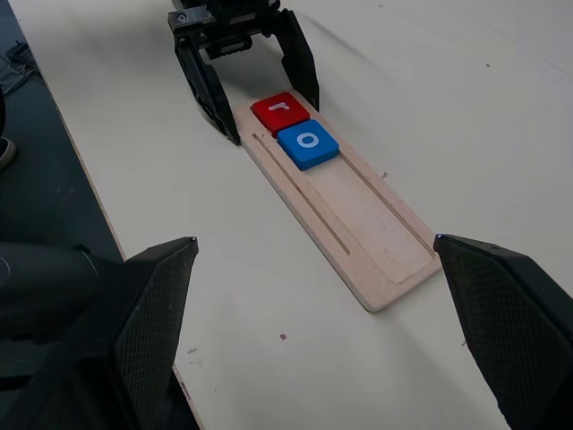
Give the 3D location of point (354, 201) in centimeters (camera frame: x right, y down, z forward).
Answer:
(4.6, -0.9, 22.4)

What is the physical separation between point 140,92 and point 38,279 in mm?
225

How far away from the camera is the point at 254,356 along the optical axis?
0.574 feet

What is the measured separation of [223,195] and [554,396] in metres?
0.19

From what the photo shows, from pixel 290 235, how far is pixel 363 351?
75 millimetres

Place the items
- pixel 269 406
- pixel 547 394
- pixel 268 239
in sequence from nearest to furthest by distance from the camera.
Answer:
pixel 547 394 < pixel 269 406 < pixel 268 239

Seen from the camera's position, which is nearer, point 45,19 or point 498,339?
point 498,339

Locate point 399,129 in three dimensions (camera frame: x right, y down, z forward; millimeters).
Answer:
(88, -64, 262)

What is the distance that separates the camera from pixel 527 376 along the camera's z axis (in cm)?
6.6

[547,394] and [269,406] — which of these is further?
[269,406]

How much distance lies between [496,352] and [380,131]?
207 mm

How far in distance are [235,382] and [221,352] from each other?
0.63 inches

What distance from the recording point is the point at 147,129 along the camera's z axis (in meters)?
0.25

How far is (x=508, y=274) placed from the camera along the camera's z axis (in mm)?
72

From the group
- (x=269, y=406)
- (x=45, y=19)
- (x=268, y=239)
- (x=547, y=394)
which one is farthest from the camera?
(x=45, y=19)

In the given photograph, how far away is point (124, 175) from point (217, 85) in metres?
0.09

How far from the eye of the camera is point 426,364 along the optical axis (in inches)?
7.00

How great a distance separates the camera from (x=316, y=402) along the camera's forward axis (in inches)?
6.53

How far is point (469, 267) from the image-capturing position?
8.7 centimetres

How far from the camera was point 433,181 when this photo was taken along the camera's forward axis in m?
0.24

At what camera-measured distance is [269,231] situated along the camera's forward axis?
212 millimetres

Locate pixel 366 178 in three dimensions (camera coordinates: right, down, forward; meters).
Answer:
(0.055, -0.024, 0.231)

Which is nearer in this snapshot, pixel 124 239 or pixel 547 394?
pixel 547 394
